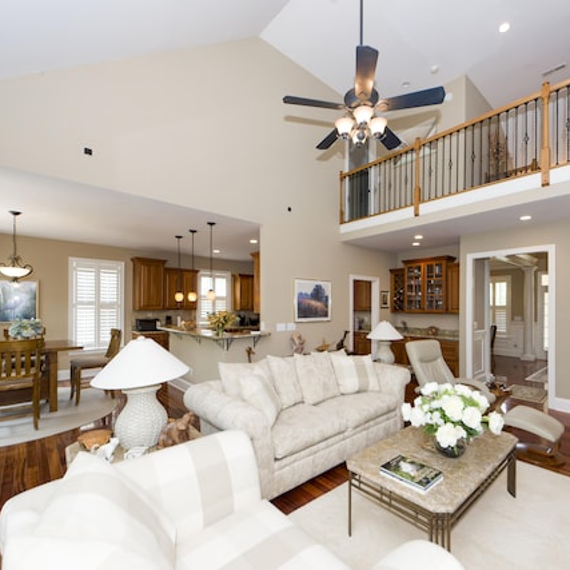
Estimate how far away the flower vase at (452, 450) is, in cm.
219.7
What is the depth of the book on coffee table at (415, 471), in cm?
194.8
